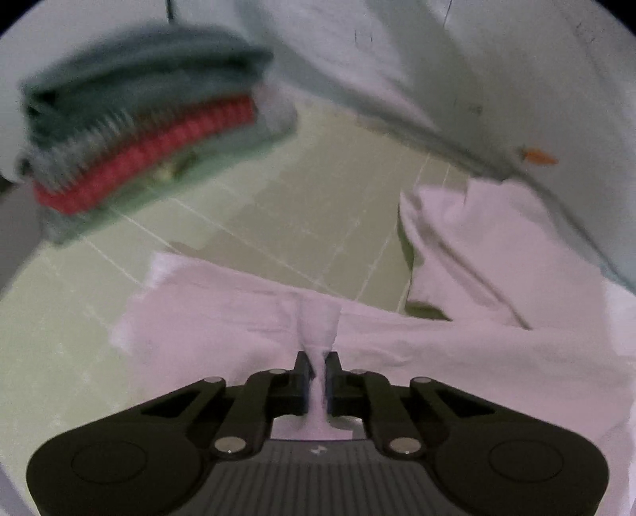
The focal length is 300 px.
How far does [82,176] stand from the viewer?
0.195 metres

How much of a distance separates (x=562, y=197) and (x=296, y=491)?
51.2 centimetres

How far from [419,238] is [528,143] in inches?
9.61

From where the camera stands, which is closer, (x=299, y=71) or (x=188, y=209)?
(x=188, y=209)

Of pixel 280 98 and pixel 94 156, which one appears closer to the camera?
pixel 94 156

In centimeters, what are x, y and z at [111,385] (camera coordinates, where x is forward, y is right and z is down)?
(17.3, -15.9, 7.3)

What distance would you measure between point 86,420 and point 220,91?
1.026ft

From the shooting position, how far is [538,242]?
0.366 metres

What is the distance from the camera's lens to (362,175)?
0.344m

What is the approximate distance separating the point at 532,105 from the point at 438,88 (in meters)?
0.140

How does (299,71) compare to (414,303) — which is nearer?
(414,303)

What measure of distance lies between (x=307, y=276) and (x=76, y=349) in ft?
0.700

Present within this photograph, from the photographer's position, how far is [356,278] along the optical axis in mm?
266

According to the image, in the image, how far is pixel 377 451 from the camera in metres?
0.059

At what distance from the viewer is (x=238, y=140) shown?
299 millimetres

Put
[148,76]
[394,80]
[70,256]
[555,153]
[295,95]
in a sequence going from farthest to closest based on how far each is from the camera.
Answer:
[295,95] > [394,80] > [555,153] > [70,256] > [148,76]

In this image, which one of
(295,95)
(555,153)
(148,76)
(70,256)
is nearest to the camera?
(148,76)

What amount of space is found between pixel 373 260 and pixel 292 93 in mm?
348

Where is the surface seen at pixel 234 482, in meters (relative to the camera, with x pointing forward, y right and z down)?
(0.047, -0.017, 0.038)

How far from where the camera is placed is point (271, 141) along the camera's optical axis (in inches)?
13.15

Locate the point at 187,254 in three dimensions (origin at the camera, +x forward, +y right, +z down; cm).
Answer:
(24.2, -11.9, -3.0)

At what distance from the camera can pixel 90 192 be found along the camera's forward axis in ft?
0.679

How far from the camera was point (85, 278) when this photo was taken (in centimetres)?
20.9
